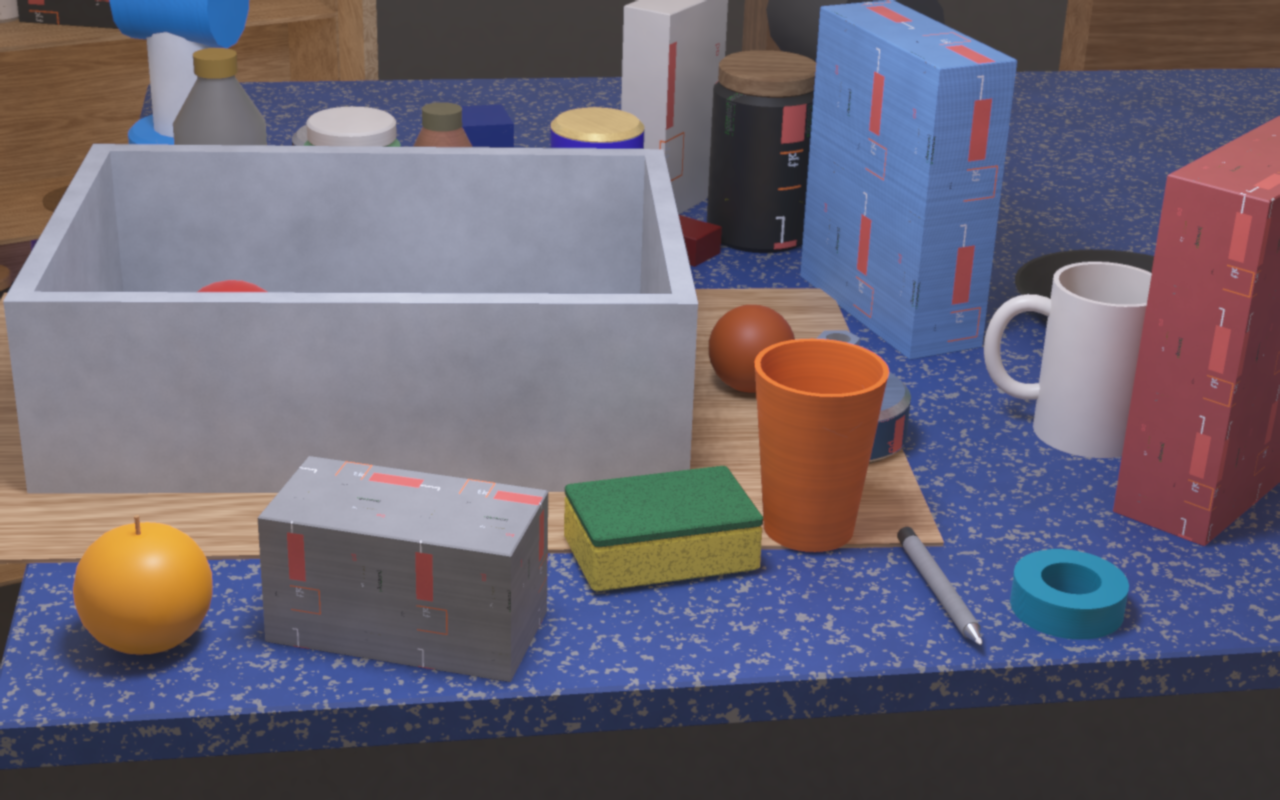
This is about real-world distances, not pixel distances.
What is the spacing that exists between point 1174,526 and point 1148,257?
14.92 inches

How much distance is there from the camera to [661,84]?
1.472m

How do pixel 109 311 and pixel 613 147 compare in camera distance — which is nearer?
pixel 109 311

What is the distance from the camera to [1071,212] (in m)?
1.575

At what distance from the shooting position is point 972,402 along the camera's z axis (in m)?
1.256

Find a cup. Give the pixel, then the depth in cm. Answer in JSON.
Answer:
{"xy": [816, 438], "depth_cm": 103.4}

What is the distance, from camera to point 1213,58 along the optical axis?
10.756 ft

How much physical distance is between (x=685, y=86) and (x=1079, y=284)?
0.410 m

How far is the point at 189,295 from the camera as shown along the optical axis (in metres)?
1.066

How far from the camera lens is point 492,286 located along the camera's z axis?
1.333 metres

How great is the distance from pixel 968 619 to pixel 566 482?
0.255 meters

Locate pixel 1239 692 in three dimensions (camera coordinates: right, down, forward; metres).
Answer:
(0.739, 0.361, 2.381)

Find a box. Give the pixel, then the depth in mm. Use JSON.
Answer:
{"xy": [906, 174], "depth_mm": 1276}

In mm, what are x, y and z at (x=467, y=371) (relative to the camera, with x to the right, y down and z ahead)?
(-97, -16, 1088)

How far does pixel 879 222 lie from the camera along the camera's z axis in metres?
1.317

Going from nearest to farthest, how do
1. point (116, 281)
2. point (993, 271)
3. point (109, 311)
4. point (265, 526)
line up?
point (265, 526), point (109, 311), point (116, 281), point (993, 271)

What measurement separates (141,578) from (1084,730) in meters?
1.597

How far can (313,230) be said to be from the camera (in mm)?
1306

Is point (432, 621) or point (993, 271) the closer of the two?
point (432, 621)
